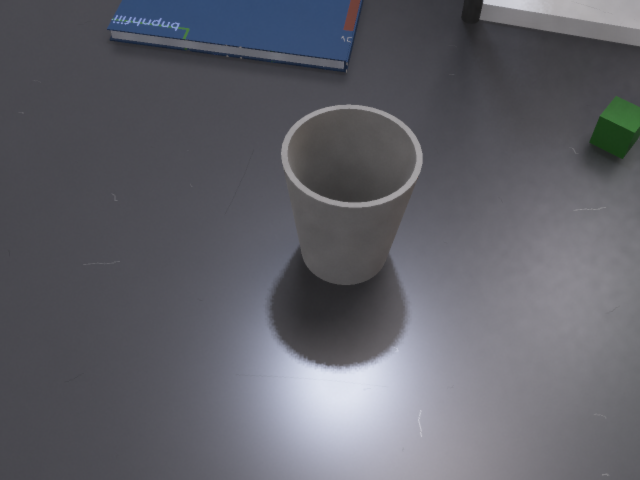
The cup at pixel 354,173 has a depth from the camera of 0.441 meters.
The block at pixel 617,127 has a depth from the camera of 0.489 meters.
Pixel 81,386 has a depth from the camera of 0.398 meters.
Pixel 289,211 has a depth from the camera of 0.470 meters.
